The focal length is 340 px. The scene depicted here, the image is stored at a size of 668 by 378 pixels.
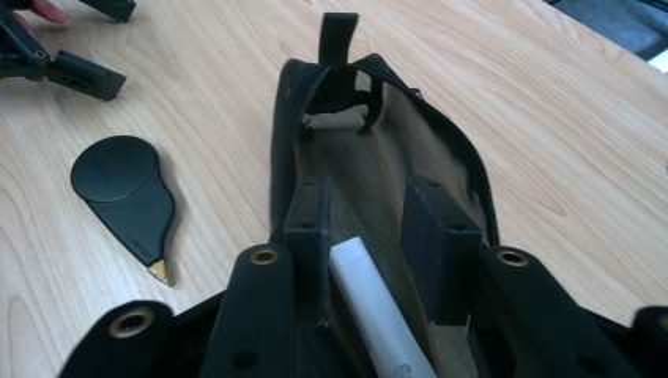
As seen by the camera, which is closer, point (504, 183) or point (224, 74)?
point (504, 183)

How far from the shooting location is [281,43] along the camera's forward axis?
0.950 ft

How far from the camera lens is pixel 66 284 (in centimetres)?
18.3

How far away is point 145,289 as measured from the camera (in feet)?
0.600

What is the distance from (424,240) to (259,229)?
0.135 metres

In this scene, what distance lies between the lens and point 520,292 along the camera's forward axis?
61mm

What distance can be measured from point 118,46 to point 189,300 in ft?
0.745

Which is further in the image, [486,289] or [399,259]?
[399,259]

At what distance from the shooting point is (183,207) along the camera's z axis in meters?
0.208

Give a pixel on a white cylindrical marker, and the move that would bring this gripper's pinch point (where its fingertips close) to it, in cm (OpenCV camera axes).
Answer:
[378,309], offset (1.2, 5.0, 4.7)

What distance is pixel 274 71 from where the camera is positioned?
27.1cm

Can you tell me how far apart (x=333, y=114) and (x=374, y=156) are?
0.040 meters

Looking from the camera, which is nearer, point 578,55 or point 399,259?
point 399,259

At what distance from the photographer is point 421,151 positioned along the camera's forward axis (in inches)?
8.87

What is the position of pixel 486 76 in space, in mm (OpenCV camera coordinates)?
(125, -92, 278)

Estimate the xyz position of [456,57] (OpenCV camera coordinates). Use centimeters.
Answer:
(10.4, -11.1, 28.8)

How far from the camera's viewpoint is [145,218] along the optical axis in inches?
7.50

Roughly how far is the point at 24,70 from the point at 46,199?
79mm
